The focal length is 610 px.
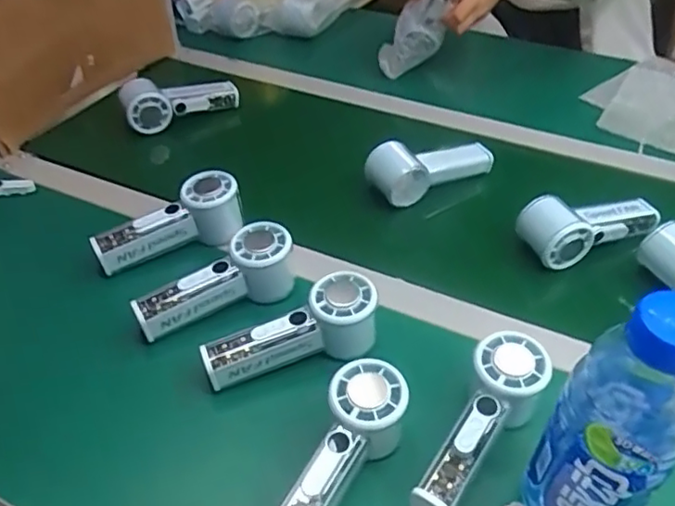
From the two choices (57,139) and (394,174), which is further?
(57,139)

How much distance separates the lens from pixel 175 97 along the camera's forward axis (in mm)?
807

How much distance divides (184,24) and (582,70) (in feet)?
2.199

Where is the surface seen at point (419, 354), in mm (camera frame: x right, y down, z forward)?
(76, 94, 561)

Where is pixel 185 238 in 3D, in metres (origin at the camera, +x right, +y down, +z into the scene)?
(-0.156, -0.015, 0.624)

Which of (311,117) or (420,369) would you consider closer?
(420,369)

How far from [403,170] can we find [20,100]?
49.5 centimetres

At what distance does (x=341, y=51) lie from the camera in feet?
3.380

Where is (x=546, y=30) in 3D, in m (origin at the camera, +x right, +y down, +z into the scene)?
(0.387, -0.413, 1.123)

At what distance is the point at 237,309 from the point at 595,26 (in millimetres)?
790

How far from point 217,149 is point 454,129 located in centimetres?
32.9

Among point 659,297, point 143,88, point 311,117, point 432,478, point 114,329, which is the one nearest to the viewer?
point 659,297

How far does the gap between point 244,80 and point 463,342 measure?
55.7cm

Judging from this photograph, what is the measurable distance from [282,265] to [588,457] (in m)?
0.306

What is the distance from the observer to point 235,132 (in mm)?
843

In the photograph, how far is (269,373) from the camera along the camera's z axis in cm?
51.7

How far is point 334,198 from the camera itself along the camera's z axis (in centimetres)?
71.5

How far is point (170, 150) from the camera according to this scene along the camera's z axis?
83.5 centimetres

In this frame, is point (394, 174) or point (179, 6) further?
point (179, 6)

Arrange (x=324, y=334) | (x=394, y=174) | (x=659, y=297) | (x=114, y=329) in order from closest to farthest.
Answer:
(x=659, y=297)
(x=324, y=334)
(x=114, y=329)
(x=394, y=174)

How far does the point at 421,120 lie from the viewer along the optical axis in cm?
81.5

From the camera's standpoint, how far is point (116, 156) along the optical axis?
0.856m

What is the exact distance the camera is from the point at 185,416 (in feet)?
1.722
